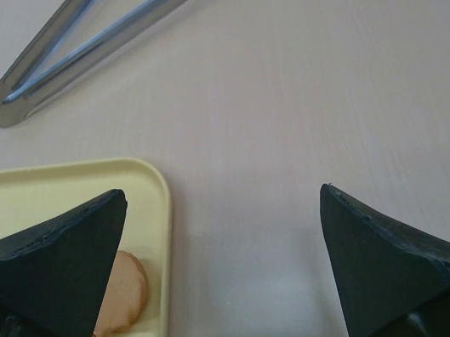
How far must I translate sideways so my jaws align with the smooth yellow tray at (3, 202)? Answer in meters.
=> left by 0.147
